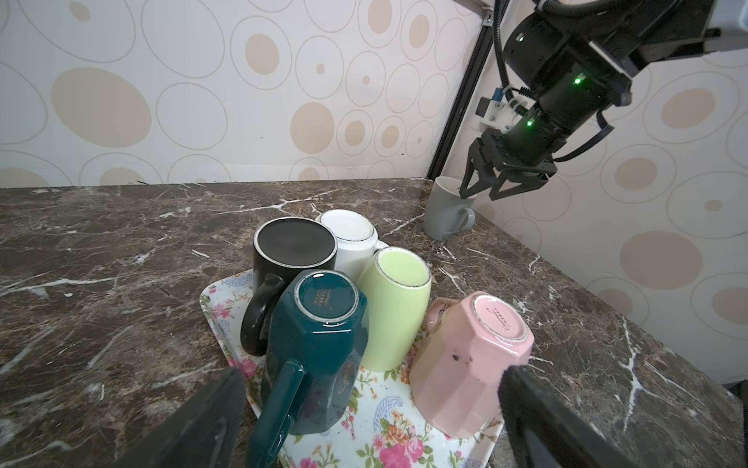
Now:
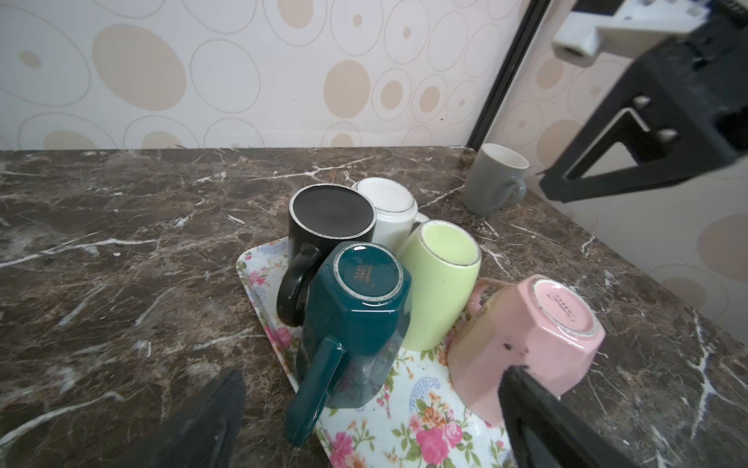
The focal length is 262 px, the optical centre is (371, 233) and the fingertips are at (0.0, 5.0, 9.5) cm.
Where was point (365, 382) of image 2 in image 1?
[328, 405]
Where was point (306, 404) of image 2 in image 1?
[269, 428]
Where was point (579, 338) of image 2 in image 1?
[513, 344]
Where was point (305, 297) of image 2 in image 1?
[268, 325]
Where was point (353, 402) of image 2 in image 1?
[317, 427]
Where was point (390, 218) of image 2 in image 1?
[351, 247]
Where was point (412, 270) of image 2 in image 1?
[369, 293]
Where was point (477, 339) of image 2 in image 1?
[431, 353]
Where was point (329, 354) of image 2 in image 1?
[291, 376]
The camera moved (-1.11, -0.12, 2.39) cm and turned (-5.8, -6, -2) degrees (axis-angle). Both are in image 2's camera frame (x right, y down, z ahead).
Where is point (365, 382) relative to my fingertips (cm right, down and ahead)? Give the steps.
In image 1: (328, 405)
Lens distortion: small, but non-square pixels can throw off triangulation
Depth ≈ 18.7 cm
Right of the camera ≈ -0.4 cm
Down from the camera ≈ 10.0 cm
Offset = (right, down, depth) − fingertips = (-0.4, 10.0, 18.7) − (0.0, 5.0, 9.5) = (-0.4, 5.0, 9.2) cm
Is that point where the fingertips would close? no
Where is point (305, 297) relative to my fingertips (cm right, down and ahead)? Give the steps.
In image 1: (268, 325)
Lens distortion: small
Corrected for the turn = (268, 325) rotated by (5.8, 6, 2) degrees = (298, 291)
Disparity in x = 298 − 305 = -7 px, too small to triangulate
Depth ≈ 20.2 cm
Right of the camera ≈ -5.0 cm
Down from the camera ≈ 4.6 cm
Offset = (right, down, depth) − fingertips = (-5.0, 4.6, 20.2) − (0.0, 5.0, 9.5) = (-5.0, -0.4, 10.7) cm
Is that point where the fingertips would close? no
